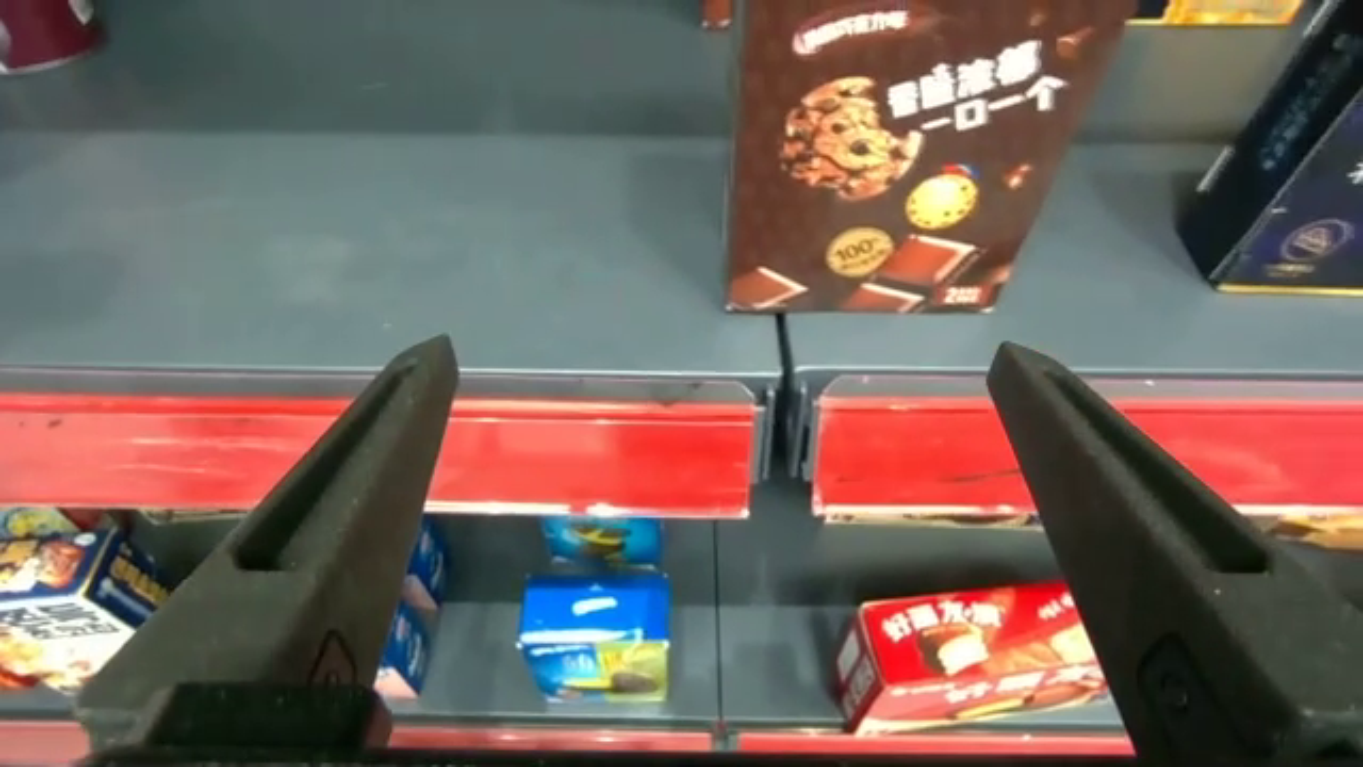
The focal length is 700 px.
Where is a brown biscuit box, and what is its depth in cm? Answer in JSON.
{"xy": [916, 96], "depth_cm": 17.3}
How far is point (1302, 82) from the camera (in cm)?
20.7
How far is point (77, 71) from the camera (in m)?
0.352
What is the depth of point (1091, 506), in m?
0.094
